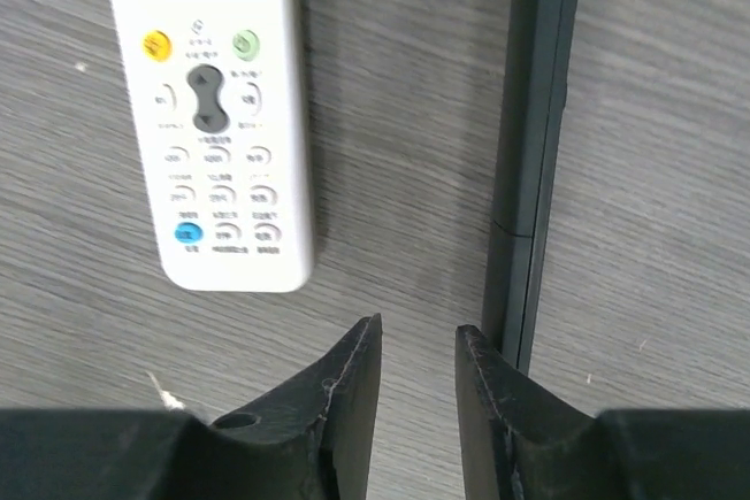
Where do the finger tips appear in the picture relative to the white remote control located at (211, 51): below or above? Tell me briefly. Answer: In the picture, the finger tips are below the white remote control located at (211, 51).
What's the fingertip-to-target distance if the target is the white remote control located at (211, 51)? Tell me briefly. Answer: About 9.8 centimeters from the white remote control.
